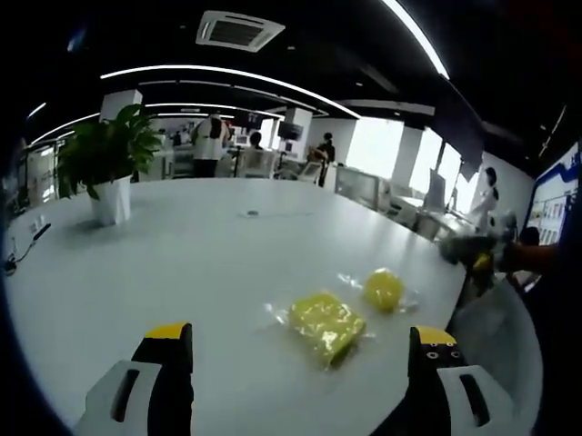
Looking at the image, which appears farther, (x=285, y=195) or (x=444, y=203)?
(x=444, y=203)

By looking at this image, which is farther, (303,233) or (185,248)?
(303,233)

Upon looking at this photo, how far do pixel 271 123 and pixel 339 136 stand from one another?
104.97 inches

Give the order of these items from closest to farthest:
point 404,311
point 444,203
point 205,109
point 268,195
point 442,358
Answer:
1. point 442,358
2. point 404,311
3. point 268,195
4. point 444,203
5. point 205,109

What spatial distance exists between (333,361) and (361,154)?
5.853 m

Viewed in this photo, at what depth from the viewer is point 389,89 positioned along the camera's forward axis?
279.8 cm

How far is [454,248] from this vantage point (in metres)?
0.618

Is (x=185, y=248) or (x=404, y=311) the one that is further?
(x=185, y=248)

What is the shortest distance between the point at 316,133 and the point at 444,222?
6.665 m

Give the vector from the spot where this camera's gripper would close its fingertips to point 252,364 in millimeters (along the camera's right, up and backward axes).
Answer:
(-54, -97, -58)

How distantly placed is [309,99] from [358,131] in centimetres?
182.9

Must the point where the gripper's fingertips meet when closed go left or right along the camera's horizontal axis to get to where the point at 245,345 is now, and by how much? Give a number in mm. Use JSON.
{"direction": "left", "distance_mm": 67}

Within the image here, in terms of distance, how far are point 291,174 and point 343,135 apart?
3.533m

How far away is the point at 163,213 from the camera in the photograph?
466mm

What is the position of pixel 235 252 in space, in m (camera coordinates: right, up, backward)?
(-0.137, -0.033, -0.385)

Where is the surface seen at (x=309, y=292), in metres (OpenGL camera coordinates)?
(0.015, -0.096, -0.324)

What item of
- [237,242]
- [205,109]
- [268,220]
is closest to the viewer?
[237,242]

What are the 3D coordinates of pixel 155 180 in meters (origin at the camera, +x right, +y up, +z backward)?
(-2.182, 0.853, -2.174)

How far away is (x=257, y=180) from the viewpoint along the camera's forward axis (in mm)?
1094

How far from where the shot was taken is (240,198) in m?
0.718

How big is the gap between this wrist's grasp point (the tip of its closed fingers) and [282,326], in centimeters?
14.5

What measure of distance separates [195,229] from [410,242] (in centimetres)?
74.9

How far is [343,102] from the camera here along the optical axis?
163.90 inches

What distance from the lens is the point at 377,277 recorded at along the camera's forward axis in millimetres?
335

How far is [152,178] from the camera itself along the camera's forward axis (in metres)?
2.135

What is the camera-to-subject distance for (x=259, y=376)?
17.0 cm

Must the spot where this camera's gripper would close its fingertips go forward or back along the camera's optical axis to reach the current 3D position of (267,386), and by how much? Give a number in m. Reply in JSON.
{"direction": "forward", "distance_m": 0.037}
